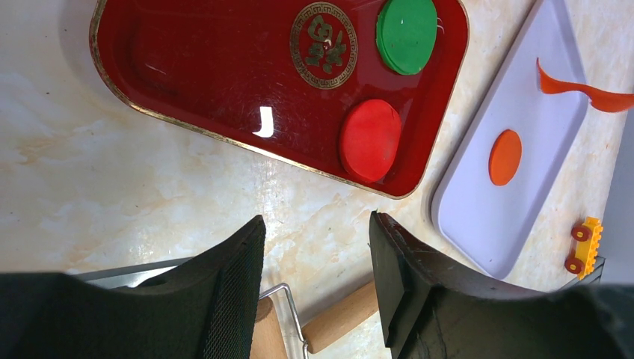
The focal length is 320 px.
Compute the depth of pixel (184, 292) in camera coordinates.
2.4 inches
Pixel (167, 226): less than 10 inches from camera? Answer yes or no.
Yes
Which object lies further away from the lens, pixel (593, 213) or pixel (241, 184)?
Pixel (593, 213)
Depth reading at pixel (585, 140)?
20.8 inches
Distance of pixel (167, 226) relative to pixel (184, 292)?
5.5 inches
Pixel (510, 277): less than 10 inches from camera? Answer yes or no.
No
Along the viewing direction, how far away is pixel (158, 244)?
7.3 inches
